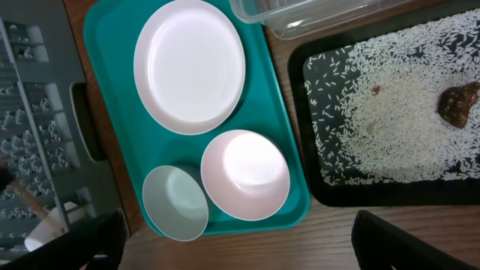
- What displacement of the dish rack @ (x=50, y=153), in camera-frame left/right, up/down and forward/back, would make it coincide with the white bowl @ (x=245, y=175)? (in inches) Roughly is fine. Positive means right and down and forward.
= [12, 1, -2]
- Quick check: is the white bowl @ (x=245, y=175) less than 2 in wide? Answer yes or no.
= No
